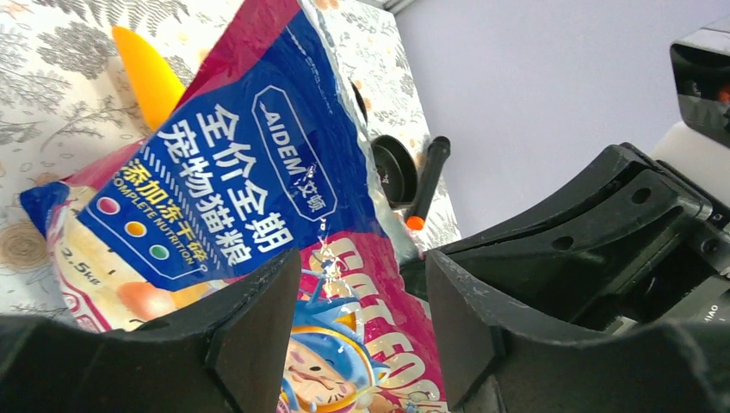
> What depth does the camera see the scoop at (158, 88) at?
The scoop at (158, 88) sits about 373 mm away.
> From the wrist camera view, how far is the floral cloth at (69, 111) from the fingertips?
I'd put it at 358 mm.
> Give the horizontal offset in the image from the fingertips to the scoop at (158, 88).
210 mm left, approximately.
